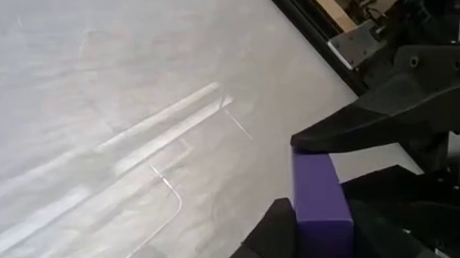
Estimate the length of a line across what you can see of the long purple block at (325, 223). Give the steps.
Physical size: about 1.3 cm
Opposite edges: (297, 225), (352, 223)
Size in the image = sqrt((352 - 297)^2 + (225 - 223)^2) = 55 px
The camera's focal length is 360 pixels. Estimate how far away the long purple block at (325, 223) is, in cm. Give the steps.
Distance from the camera = focal length * physical size / size in the image = 360 * 1.3 / 55 = 8.5 cm
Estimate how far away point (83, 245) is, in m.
0.215
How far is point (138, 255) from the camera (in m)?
0.230
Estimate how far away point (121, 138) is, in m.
0.265
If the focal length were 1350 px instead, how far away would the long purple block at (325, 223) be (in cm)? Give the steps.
Distance from the camera = focal length * physical size / size in the image = 1350 * 1.3 / 55 = 31.9 cm
